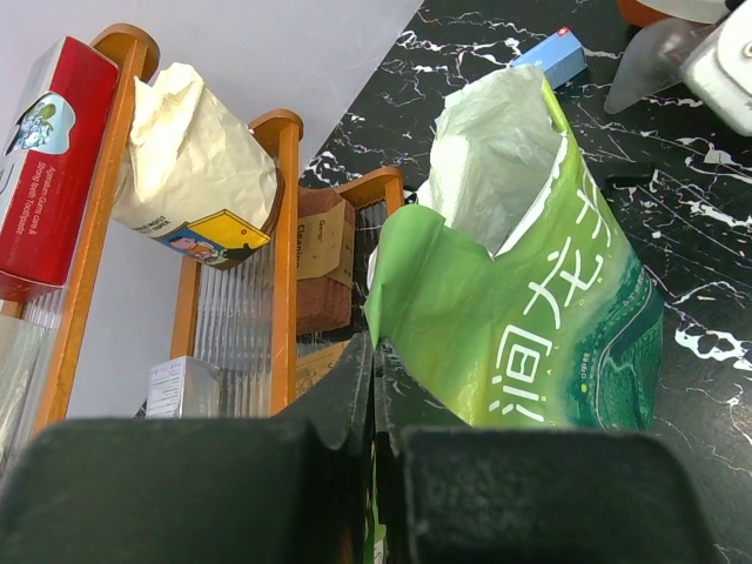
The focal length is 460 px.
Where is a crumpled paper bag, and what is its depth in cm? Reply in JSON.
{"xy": [194, 165], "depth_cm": 32.9}
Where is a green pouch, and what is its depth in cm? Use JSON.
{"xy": [535, 319], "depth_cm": 20.6}
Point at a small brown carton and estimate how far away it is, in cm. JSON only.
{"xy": [323, 264], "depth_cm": 47.3}
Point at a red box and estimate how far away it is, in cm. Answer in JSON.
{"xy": [53, 154], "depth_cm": 29.7}
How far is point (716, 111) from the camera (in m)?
0.184
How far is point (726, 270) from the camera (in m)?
0.348
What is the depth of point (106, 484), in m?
0.031
